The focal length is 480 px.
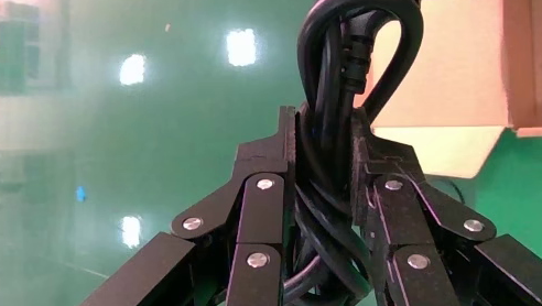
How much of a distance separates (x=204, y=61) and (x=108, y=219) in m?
0.777

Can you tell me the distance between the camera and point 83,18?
6.495 ft

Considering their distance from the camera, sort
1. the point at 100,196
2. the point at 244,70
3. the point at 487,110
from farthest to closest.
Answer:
1. the point at 100,196
2. the point at 244,70
3. the point at 487,110

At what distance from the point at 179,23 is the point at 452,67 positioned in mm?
1310

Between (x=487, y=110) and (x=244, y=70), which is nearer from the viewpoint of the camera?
(x=487, y=110)

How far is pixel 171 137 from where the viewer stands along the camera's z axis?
1.623 m

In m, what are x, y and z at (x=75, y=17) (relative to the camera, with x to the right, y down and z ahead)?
(-0.822, -0.575, 2.023)

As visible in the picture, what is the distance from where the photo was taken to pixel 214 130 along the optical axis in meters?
1.487

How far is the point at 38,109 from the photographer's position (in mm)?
2247

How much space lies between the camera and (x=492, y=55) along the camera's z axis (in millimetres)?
381

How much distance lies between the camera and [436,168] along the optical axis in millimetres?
421

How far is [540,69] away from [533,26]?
0.124 ft

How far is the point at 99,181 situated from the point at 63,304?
1.997ft

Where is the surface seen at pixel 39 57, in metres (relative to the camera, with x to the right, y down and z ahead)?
(-1.070, -0.443, 2.240)

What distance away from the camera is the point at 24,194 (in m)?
2.348

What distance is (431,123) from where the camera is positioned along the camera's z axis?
1.443 feet

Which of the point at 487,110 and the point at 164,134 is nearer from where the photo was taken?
the point at 487,110

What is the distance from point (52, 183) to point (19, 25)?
82.8 centimetres

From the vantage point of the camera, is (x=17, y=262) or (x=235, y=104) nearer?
(x=235, y=104)

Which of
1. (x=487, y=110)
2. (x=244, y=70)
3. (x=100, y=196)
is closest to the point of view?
(x=487, y=110)

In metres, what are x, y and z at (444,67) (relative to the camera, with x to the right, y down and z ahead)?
(0.158, -0.078, 0.424)

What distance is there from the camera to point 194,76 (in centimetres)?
153.9

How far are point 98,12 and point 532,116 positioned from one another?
72.47 inches
